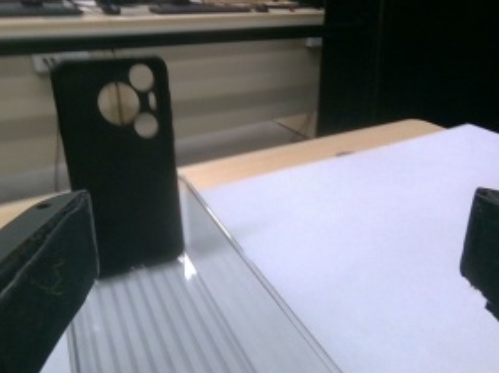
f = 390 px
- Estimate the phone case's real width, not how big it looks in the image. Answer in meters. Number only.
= 0.078
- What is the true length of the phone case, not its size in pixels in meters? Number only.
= 0.167
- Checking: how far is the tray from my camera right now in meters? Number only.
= 0.264
